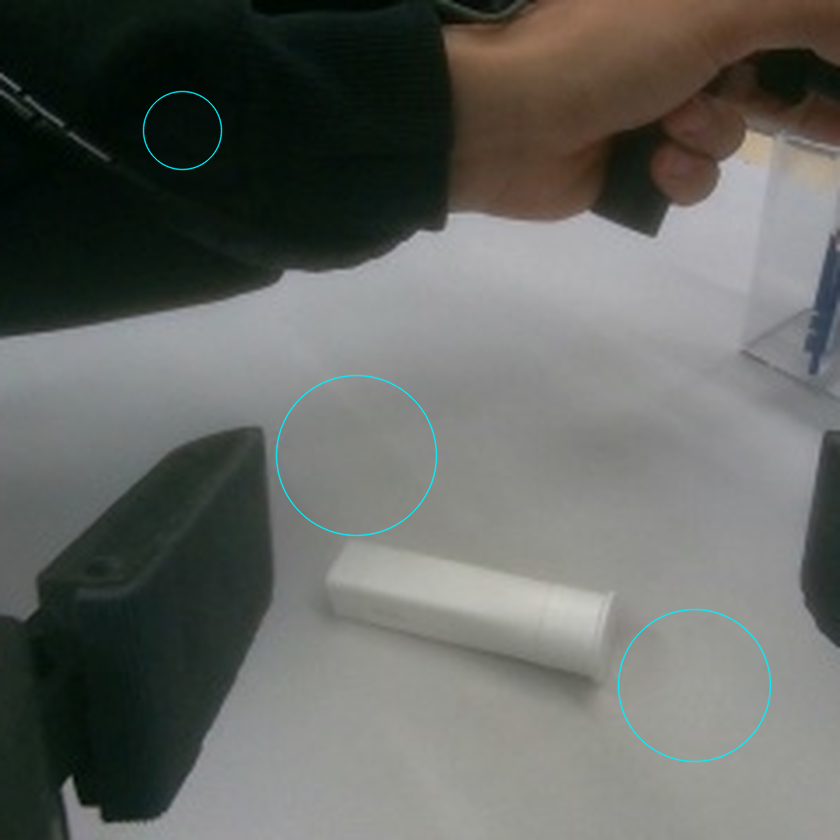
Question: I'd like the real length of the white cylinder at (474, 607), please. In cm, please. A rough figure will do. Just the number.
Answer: 9

